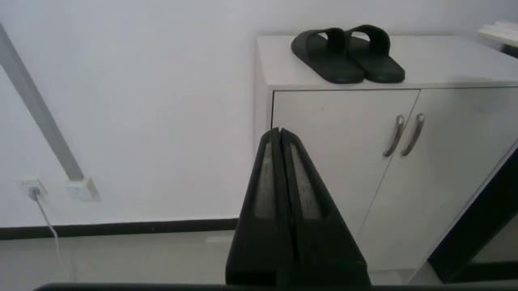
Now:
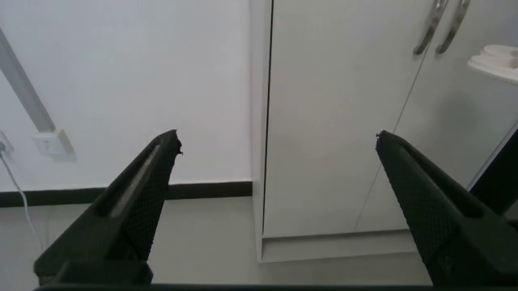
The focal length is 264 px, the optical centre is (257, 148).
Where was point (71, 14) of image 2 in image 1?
[102, 95]
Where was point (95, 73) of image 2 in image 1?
[120, 137]
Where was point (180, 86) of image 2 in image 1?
[192, 145]
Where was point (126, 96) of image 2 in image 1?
[146, 153]
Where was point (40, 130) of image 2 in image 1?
[71, 179]
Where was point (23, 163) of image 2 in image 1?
[54, 204]
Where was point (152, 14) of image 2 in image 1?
[170, 93]
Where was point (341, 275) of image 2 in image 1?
out of view
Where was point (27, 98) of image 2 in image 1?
[62, 157]
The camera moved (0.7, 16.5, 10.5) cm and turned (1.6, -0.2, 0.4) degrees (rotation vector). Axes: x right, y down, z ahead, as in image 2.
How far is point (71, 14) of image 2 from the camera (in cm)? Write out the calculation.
In image 1: (102, 95)
Lens distortion: small
Without the rotation = (102, 95) rotated by (-1.6, 0.2, -0.4) degrees = (104, 104)
Parallax in y = 104 - 14 = 90 px
Pixels from centre = 104 - 148 = -44 px
Depth = (focal length * move down - pixels from centre * move ahead) / parallax = (264 * 16.5 - (-44) * 10.5) / 90 = (4356 - (-462)) / 90 = 4818 / 90 = 53.5 cm
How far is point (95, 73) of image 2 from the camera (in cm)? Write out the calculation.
In image 1: (120, 137)
Lens distortion: small
Without the rotation = (120, 137) rotated by (-1.6, 0.2, -0.4) degrees = (121, 145)
Parallax in y = 145 - 73 = 72 px
Pixels from centre = 145 - 148 = -3 px
Depth = (focal length * move down - pixels from centre * move ahead) / parallax = (264 * 16.5 - (-3) * 10.5) / 72 = (4356 - (-31.5)) / 72 = 4387.5 / 72 = 60.9 cm
